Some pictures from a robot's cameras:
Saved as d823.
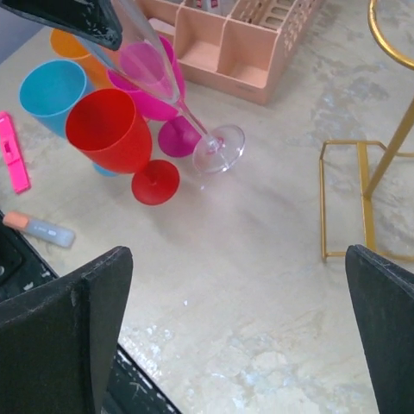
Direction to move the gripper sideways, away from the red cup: right.
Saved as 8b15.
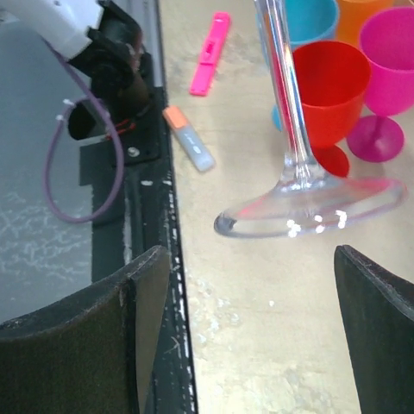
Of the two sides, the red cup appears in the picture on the right.
